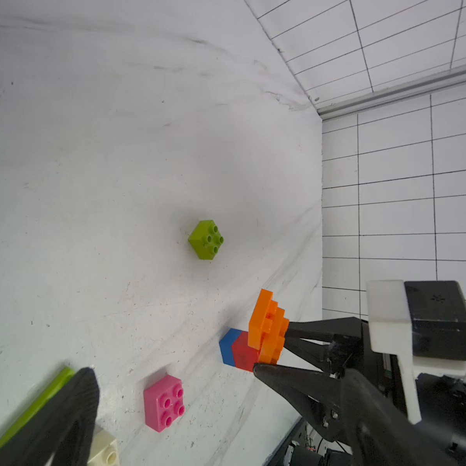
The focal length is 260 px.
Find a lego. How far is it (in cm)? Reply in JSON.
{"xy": [163, 395], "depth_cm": 24.1}
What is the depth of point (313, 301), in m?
0.679
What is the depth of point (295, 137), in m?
0.597
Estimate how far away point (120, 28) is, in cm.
23.4
